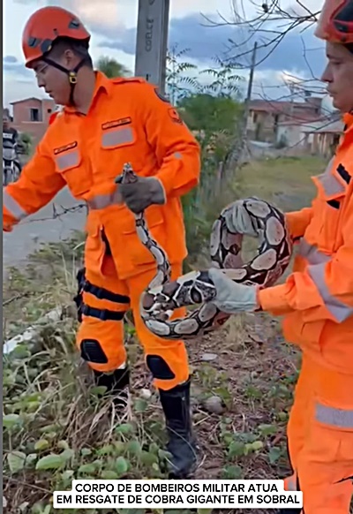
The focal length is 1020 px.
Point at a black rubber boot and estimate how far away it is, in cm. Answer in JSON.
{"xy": [179, 430], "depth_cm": 420.9}
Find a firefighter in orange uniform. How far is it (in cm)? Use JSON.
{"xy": [112, 233], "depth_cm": 393.0}
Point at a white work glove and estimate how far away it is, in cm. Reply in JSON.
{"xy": [233, 294], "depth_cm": 333.1}
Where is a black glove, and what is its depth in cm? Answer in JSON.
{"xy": [142, 193], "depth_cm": 364.4}
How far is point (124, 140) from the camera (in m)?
3.83
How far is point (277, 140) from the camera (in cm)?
408.3
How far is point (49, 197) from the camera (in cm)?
404.0
